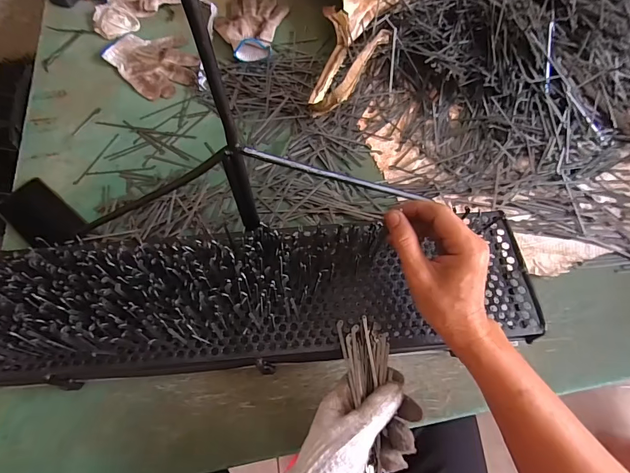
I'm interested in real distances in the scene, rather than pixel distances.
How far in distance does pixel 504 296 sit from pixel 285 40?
0.584m

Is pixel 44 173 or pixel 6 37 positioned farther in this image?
pixel 6 37

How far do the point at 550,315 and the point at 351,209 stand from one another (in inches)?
11.38

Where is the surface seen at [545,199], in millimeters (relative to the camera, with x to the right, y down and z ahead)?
(333, -54, 546)

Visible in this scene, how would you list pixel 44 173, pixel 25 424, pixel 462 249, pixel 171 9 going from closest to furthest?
pixel 462 249
pixel 25 424
pixel 44 173
pixel 171 9

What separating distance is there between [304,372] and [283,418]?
54 mm

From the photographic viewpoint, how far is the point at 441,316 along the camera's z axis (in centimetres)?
30.6

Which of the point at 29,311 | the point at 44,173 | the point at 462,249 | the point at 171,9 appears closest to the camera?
the point at 462,249

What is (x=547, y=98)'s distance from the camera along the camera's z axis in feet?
1.947

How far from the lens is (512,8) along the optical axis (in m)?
0.607

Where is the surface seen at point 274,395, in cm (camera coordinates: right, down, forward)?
(-4.8, 18.5, 42.8)

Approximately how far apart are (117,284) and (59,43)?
614mm

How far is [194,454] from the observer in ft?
1.318

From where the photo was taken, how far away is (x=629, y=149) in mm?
585

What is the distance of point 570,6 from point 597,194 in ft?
1.025

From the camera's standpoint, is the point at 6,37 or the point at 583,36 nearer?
the point at 583,36

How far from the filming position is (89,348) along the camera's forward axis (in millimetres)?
362

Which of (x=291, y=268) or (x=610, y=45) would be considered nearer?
(x=291, y=268)

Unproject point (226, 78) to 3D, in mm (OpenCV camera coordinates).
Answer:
(-161, -286, 652)

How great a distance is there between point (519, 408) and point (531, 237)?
304mm

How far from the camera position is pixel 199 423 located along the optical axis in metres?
0.418

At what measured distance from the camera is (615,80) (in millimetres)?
600

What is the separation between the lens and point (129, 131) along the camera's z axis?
0.604 m
